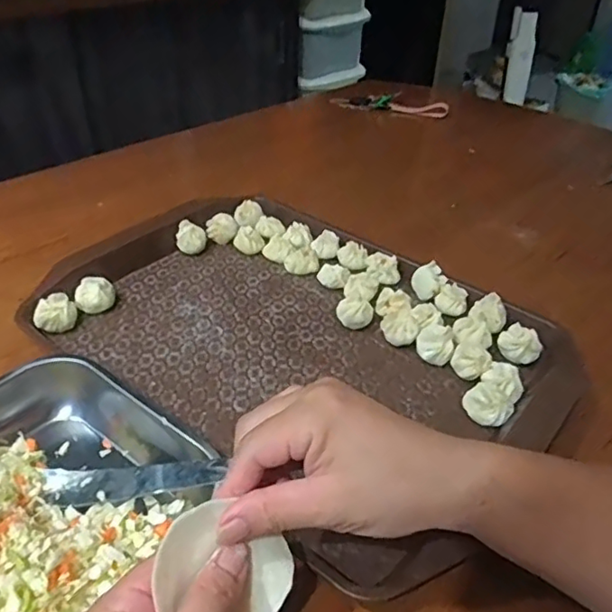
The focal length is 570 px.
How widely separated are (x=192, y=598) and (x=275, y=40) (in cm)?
180.1

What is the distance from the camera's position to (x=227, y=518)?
266 millimetres

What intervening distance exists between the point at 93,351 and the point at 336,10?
1800 mm

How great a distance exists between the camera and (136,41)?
151.7 centimetres

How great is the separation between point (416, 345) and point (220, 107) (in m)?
1.513

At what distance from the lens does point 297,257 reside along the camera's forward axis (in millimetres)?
555

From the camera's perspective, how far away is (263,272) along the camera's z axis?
560 mm

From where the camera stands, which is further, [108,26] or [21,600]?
[108,26]

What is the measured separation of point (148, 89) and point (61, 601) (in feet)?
5.076

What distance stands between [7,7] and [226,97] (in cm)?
65.4

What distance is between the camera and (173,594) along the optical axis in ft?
0.829

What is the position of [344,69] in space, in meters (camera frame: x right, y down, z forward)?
(0.144, -0.886, 2.144)

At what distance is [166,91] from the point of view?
1645 millimetres

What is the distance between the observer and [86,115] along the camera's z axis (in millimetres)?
1481

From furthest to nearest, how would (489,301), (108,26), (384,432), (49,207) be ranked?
(108,26) → (49,207) → (489,301) → (384,432)

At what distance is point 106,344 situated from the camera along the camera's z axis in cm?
47.2

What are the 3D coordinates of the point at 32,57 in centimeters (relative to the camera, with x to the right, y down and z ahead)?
(-64.5, -58.7, 134.6)

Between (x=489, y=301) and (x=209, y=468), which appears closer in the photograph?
(x=209, y=468)

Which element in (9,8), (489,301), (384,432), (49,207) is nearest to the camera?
(384,432)

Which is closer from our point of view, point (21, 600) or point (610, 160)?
point (21, 600)

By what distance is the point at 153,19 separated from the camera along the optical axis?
5.018 feet

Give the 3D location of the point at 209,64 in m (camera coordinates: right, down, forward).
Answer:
(-0.286, -0.719, 1.700)

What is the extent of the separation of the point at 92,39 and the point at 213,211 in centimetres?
105.1
